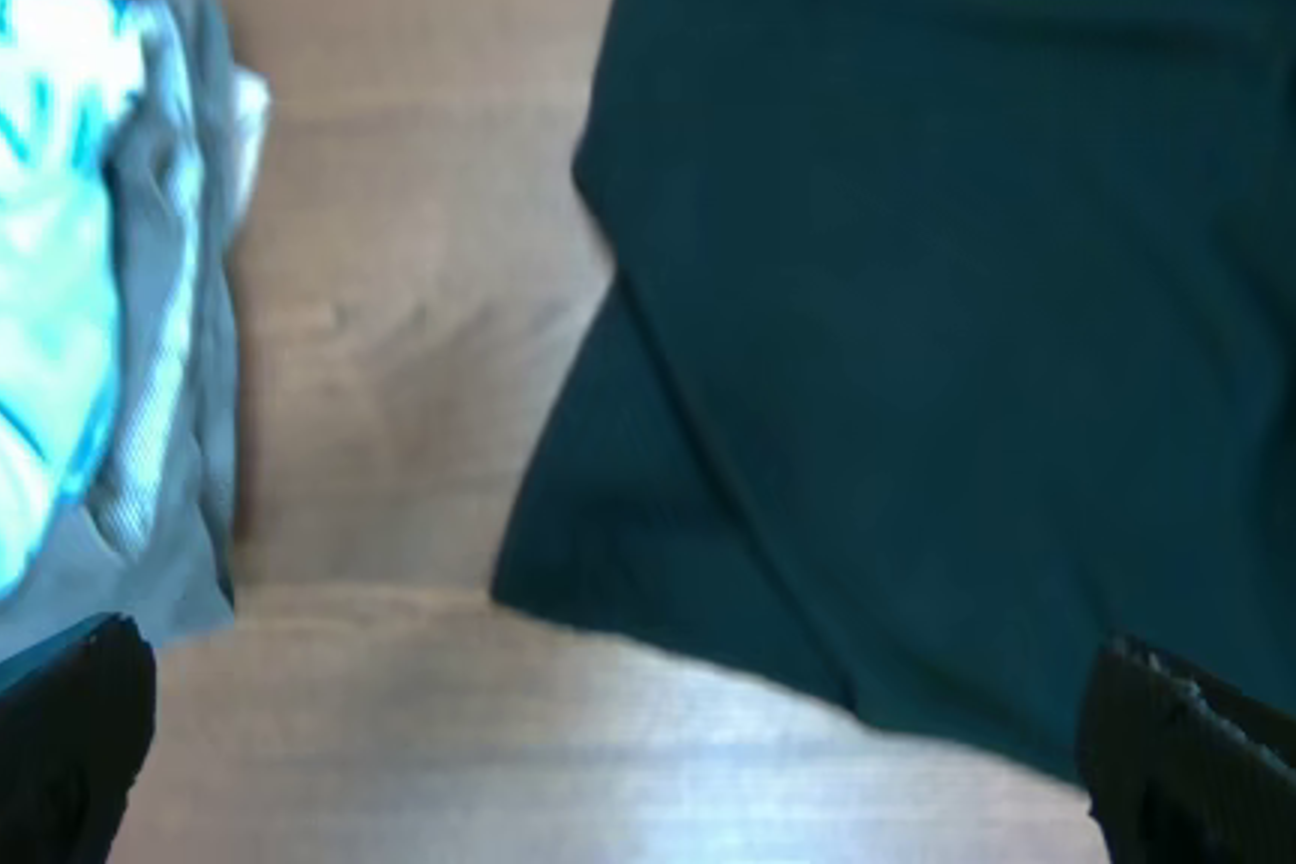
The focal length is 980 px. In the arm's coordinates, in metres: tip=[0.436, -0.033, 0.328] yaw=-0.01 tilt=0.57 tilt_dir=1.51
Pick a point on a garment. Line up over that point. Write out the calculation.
Garment: pixel (1081, 352)
Going straight down, the gripper lands at: (593, 492)
Gap right in the image ≈ 0.216 m
Gap up in the image ≈ 0.063 m
Image right, in the arm's axes = (cos(yaw), sin(yaw)) = (cos(-0.01), sin(-0.01)) = (1.000, -0.010)
Image up, in the arm's axes = (-sin(yaw), cos(yaw)) = (0.010, 1.000)
Move = gap right × image right + gap up × image up = 0.216 × (1.000, -0.010) + 0.063 × (0.010, 1.000) = (0.217, 0.061) m
Target = tip + move = (0.436, -0.033) + (0.217, 0.061) = (0.653, 0.028) m
Distance to move = √(0.217² + 0.061²) = 0.225 m
Lined up before the move (within 0.02 m)? 0.225 ≥ 0.02, so no
